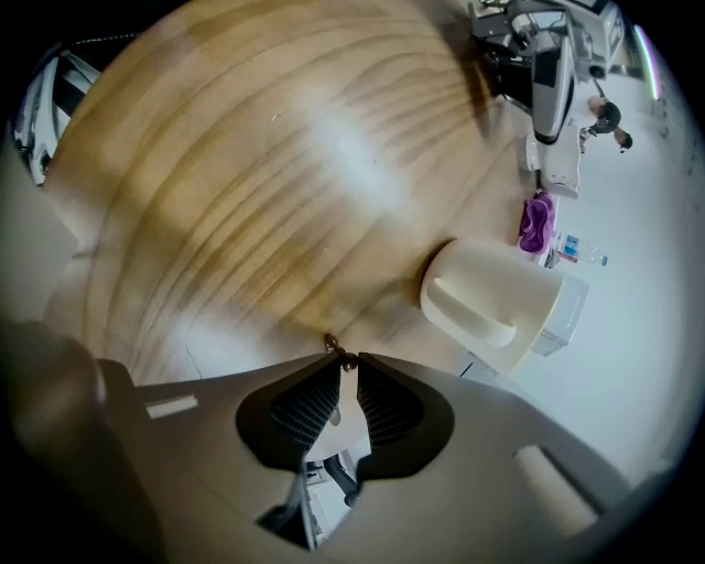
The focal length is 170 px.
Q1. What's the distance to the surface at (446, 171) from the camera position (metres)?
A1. 0.103 metres

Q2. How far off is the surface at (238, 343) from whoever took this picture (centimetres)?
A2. 9.3 centimetres

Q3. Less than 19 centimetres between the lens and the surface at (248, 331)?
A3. Yes

